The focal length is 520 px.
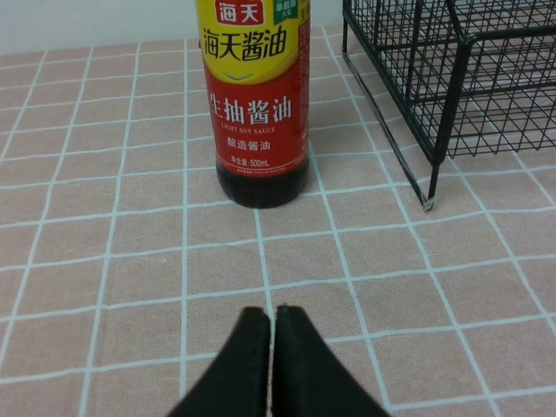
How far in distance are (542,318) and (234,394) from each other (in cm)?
28.1

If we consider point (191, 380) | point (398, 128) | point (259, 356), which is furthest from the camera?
point (398, 128)

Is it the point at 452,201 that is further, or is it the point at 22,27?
the point at 22,27

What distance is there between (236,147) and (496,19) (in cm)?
39.8

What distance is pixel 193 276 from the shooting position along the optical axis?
13.14 inches

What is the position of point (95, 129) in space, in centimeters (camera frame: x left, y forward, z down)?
(16.3, 46.5, -7.1)

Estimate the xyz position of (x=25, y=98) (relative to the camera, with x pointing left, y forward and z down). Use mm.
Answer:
(247, 508, -108)

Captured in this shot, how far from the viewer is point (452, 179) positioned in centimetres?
40.1

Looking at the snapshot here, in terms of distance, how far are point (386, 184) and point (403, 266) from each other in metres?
0.08

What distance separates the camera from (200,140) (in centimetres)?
44.9

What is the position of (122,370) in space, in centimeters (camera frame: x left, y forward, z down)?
(8.5, 28.4, 8.9)

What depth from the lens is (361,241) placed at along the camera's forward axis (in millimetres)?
354

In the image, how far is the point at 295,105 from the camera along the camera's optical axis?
0.33 m

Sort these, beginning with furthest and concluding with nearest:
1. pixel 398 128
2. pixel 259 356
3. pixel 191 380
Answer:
pixel 398 128 > pixel 191 380 > pixel 259 356

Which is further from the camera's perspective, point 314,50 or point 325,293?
point 314,50

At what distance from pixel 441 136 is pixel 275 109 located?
10.6cm

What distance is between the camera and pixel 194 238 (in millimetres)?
359

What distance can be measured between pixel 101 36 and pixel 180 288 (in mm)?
374

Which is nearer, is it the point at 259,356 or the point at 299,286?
the point at 259,356

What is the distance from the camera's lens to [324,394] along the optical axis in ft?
0.26

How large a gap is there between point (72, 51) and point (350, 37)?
1.015 feet

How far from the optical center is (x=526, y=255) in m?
0.34

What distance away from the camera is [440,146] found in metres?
0.34
